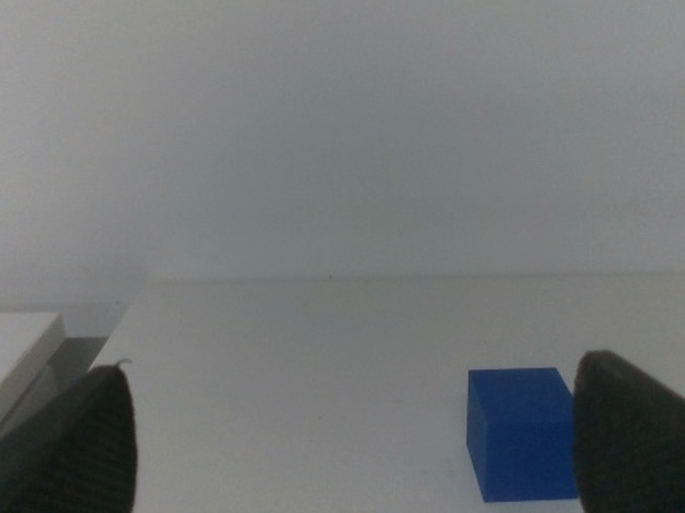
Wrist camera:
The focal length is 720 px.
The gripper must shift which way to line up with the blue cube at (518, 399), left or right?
Right
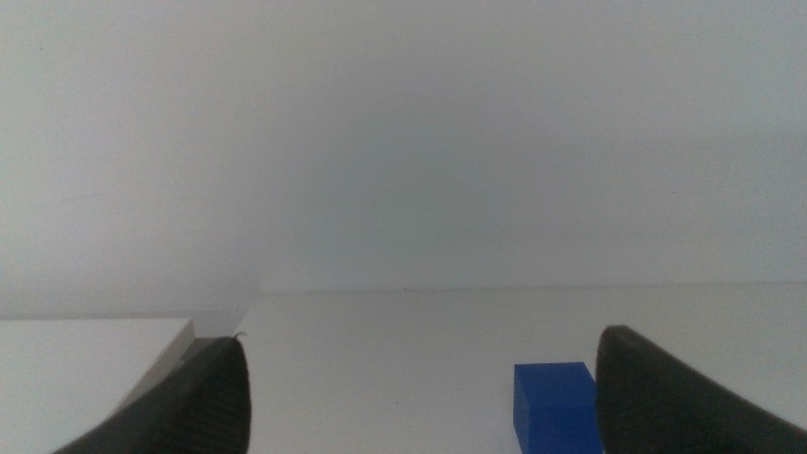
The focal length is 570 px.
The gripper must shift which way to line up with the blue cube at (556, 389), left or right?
Right
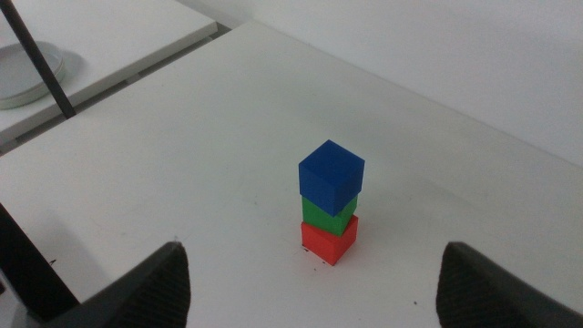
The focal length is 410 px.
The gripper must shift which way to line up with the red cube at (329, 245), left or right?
Right
